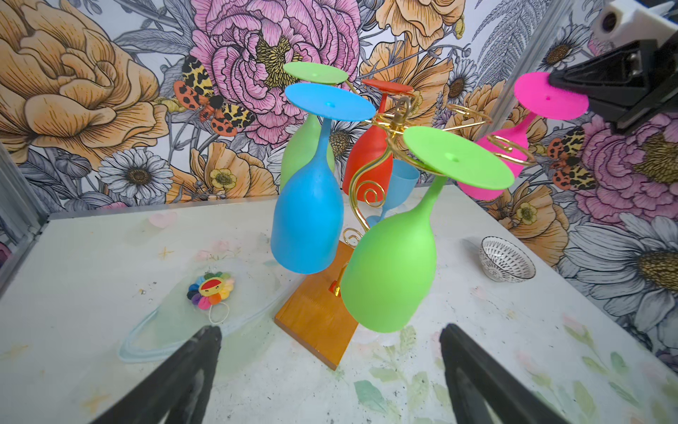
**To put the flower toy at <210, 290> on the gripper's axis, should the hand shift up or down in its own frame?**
down

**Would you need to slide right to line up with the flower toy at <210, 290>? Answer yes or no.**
No.

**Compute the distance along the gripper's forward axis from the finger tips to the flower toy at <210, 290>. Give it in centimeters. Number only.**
23.7

